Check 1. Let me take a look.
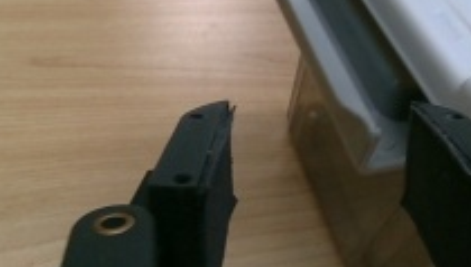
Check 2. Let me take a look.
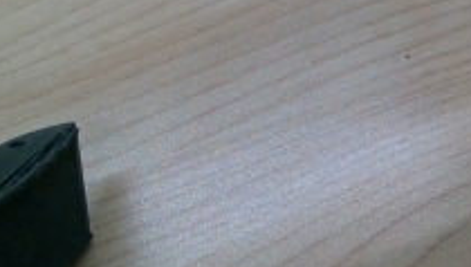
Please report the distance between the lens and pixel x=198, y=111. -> Approximately 4.3 inches.
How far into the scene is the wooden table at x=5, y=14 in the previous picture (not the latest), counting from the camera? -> Approximately 11.0 inches.
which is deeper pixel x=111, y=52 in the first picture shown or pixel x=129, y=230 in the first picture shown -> Pixel x=111, y=52 in the first picture shown.
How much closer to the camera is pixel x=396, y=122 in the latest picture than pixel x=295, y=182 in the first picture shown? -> 5.3 inches.
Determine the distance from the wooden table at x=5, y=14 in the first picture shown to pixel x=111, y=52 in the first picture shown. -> Approximately 2.5 inches.
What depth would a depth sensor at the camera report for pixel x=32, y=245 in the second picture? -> Approximately 2.8 inches.
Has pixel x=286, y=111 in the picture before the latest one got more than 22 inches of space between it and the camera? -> No.
